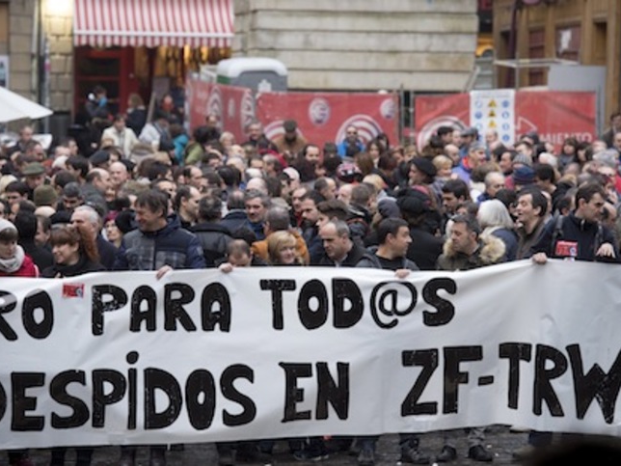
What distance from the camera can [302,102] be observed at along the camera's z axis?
24187mm

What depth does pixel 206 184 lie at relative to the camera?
13.8 m

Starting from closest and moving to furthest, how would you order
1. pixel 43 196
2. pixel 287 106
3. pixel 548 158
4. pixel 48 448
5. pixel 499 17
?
1. pixel 48 448
2. pixel 43 196
3. pixel 548 158
4. pixel 287 106
5. pixel 499 17

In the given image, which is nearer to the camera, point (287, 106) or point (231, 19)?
point (287, 106)

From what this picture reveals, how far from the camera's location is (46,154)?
22.5 metres

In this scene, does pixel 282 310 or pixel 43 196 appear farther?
pixel 43 196

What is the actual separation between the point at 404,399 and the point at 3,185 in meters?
5.87

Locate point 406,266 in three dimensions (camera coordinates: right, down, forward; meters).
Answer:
(0.52, 0.18, 9.98)

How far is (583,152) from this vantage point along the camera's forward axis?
18425mm

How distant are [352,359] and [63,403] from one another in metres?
1.51

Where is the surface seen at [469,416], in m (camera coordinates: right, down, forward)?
(0.84, 0.97, 9.65)

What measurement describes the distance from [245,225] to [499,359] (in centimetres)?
261

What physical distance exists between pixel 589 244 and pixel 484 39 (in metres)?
33.2

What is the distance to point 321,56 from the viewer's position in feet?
116

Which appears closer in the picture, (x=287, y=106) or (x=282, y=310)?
(x=282, y=310)

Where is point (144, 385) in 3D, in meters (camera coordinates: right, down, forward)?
(-0.85, 0.78, 9.33)

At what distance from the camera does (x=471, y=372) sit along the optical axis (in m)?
9.62

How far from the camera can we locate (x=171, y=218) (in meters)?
10.4

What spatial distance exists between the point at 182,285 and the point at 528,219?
2.59 m

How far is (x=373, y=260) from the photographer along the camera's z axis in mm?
9907

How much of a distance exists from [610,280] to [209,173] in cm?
501

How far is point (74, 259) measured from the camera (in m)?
9.83

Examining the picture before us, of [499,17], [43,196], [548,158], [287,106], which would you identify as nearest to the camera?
[43,196]
